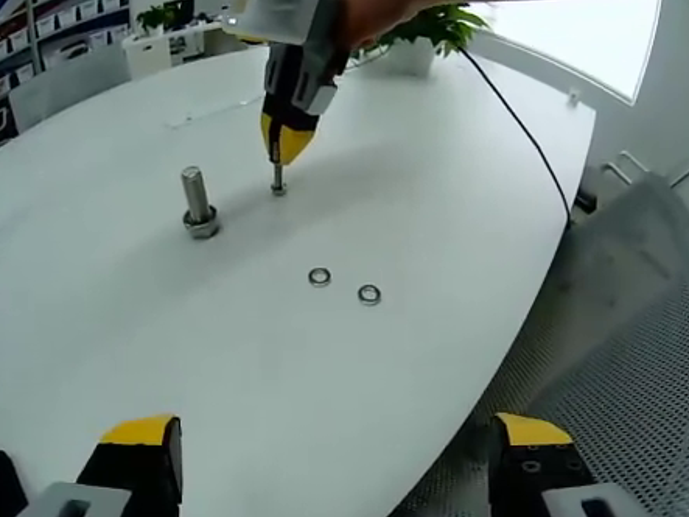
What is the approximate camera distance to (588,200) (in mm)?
1201

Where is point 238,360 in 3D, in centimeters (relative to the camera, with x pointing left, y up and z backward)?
(7.2, -6.9, -20.8)

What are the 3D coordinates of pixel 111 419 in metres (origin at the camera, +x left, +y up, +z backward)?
(0.156, -0.106, -0.160)

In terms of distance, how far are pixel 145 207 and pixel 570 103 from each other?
1757 millimetres

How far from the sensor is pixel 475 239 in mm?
328

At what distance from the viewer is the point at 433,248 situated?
0.310 metres

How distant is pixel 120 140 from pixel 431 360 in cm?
57.8

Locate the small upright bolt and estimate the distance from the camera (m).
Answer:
[279,184], 0.340 m

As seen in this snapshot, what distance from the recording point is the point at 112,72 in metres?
0.724

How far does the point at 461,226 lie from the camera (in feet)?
1.115

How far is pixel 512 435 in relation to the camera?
0.285 feet

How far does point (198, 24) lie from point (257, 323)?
3464 millimetres

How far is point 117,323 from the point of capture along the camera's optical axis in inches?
8.42

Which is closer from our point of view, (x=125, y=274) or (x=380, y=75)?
(x=125, y=274)

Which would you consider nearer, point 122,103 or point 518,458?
point 518,458

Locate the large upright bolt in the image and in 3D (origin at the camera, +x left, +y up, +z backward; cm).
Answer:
(195,198), at (13.0, 5.4, -26.5)

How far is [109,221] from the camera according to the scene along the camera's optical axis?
299mm

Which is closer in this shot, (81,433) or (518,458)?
(518,458)

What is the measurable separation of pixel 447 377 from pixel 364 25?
0.275 m
